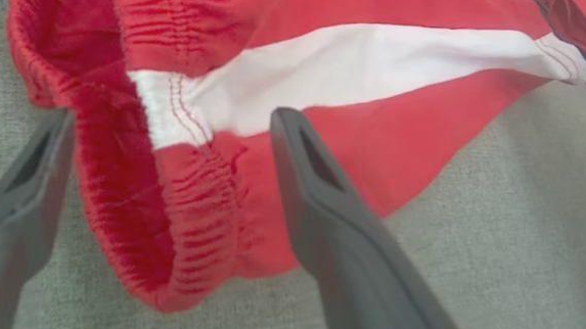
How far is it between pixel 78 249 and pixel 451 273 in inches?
6.51

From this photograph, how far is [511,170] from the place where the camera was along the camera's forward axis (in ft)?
0.99

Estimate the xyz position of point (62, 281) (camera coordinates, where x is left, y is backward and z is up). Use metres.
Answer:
(0.063, -0.130, -0.033)

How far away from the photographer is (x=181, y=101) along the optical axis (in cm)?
11.5

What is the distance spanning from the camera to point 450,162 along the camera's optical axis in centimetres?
26.5

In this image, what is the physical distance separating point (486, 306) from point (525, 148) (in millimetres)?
111

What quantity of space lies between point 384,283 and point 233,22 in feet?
0.25

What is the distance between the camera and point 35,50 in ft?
0.44

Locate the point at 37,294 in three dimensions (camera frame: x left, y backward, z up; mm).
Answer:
(67, -125, -36)

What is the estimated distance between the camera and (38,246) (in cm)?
8.0

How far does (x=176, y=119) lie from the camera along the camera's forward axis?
11.3 cm

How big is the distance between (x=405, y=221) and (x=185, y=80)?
0.14 meters

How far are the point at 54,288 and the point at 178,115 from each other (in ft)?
0.20

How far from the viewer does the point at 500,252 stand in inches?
10.55

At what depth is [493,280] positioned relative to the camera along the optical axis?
0.844 ft

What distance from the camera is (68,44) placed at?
0.15 meters

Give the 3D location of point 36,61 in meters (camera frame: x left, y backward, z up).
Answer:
(0.071, -0.126, 0.029)
